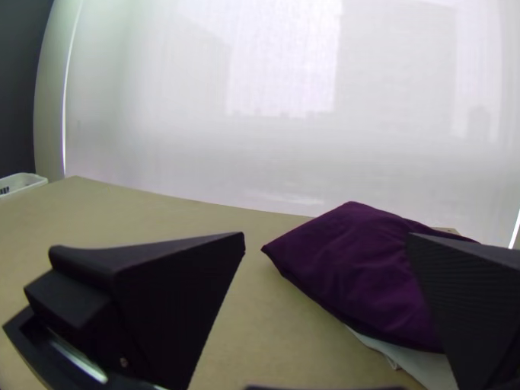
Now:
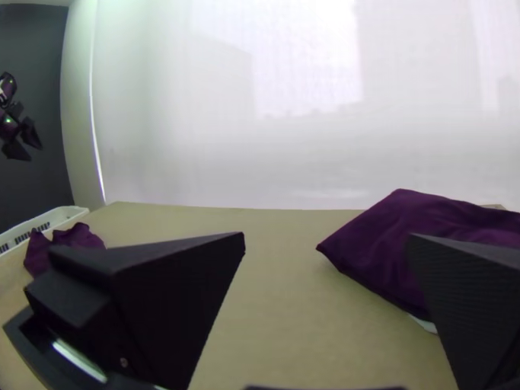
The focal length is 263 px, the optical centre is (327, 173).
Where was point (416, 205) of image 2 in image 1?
[365, 219]
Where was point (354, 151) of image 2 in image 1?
[314, 159]
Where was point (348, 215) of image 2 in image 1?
[296, 220]
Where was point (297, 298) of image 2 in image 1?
[237, 297]
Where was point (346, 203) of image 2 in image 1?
[297, 209]
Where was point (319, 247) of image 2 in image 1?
[264, 249]
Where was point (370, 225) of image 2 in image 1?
[318, 233]
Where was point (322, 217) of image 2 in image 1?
[271, 219]
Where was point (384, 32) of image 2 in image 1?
[363, 45]
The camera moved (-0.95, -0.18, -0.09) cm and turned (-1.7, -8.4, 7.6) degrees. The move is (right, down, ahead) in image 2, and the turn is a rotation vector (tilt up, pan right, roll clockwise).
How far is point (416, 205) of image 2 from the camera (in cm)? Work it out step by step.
Match in image 1: (365, 219)
Lens distortion: small
Corrected for the turn = (365, 219) rotated by (1.7, 8.4, -7.6) degrees = (411, 204)
Shift in x = 411 - 416 = -5 px, too small to triangulate
Depth by eye ≈ 33.9 cm
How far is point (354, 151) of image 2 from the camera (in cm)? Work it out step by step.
Match in image 1: (314, 159)
Lens distortion: small
Corrected for the turn = (314, 159) rotated by (1.7, 8.4, -7.6) degrees = (350, 150)
Shift in x = 350 - 354 = -4 px, too small to triangulate
Depth by eye ≈ 65.9 cm
